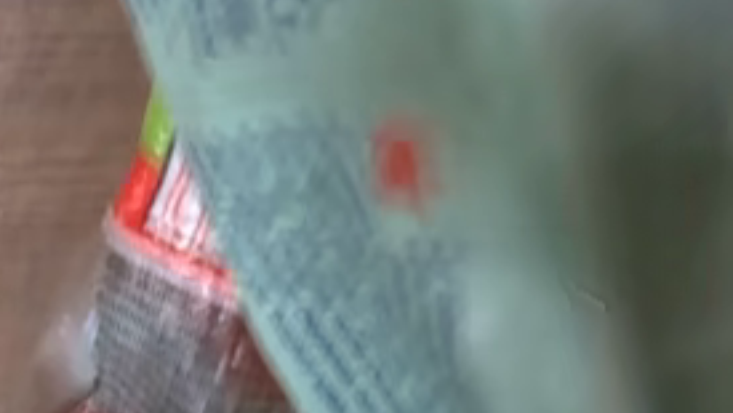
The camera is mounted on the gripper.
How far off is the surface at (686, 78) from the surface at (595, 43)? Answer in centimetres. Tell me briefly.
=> The distance is about 1 centimeter.
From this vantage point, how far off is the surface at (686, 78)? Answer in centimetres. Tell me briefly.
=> Roughly 10 centimeters from the viewpoint.
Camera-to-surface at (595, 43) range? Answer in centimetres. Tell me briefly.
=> Estimated at 10 centimeters.
